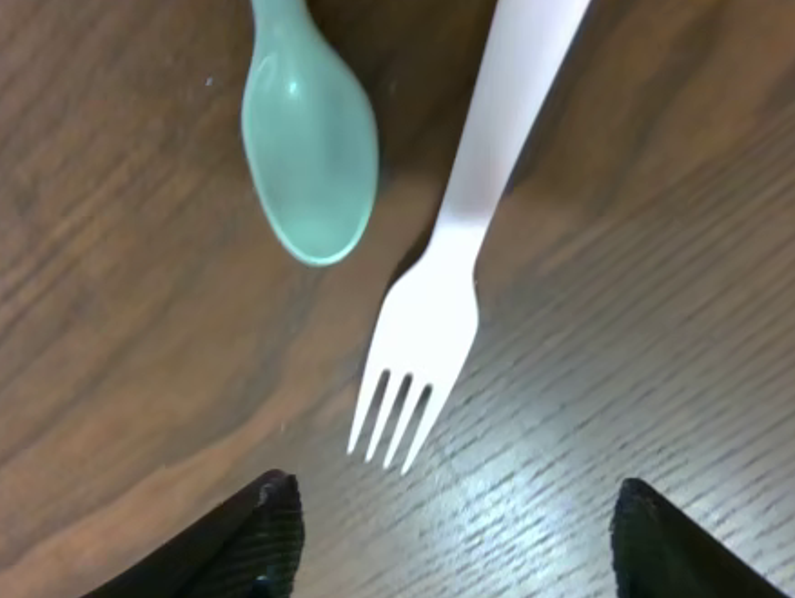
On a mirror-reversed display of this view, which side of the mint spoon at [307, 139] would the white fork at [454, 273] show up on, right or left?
left

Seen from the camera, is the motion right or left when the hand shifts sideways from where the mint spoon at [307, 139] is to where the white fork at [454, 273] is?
right

